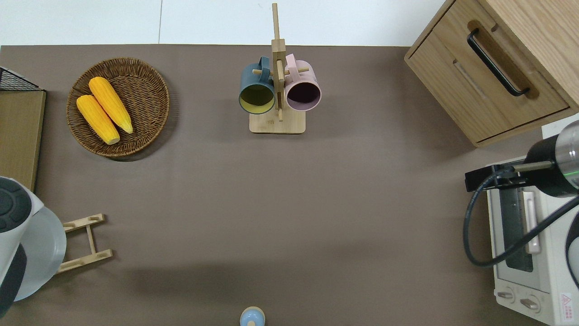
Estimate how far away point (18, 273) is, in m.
0.371
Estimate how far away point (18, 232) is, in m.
0.355
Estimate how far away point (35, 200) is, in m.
0.494
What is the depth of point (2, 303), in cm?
35.0
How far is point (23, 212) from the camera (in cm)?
35.8
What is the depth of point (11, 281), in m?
0.361
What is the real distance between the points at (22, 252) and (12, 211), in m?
0.067
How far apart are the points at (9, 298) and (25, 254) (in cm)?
5.2
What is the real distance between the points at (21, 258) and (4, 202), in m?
0.078
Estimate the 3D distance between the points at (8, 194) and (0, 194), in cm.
0.7
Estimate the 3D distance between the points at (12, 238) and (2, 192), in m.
0.053
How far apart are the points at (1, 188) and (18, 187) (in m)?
0.016
